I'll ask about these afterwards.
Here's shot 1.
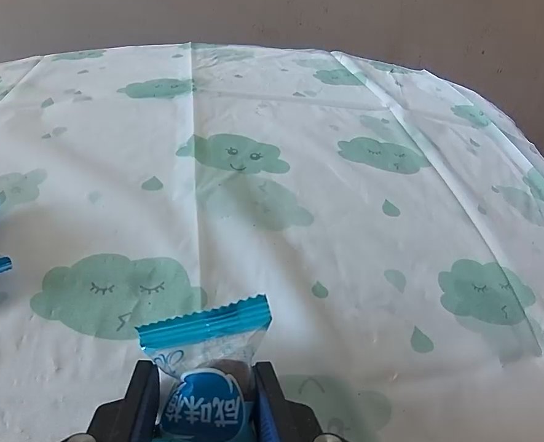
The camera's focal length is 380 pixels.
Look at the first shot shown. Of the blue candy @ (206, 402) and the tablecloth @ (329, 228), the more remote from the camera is the tablecloth.
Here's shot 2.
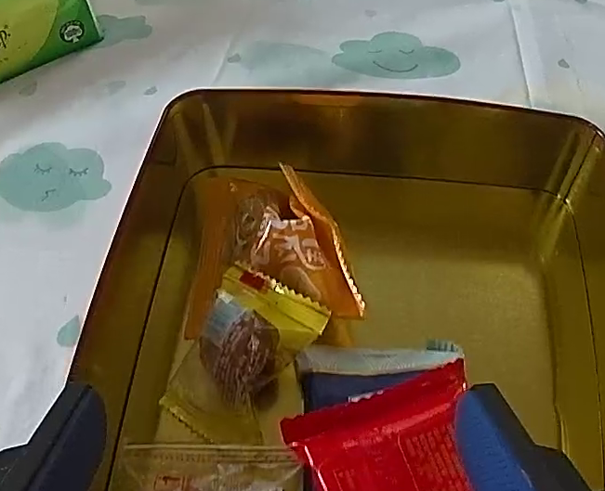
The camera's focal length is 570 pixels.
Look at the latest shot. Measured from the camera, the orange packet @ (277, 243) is 0.20m away.
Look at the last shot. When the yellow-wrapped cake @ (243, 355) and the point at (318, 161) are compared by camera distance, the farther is the point at (318, 161).
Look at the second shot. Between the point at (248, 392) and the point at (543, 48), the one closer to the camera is the point at (248, 392).
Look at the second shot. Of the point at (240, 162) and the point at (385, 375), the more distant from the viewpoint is the point at (240, 162).
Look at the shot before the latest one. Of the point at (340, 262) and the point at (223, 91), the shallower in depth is the point at (340, 262).
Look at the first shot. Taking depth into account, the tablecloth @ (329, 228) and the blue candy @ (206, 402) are 0.12m apart.
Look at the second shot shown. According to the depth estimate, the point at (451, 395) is 0.17m from the camera.
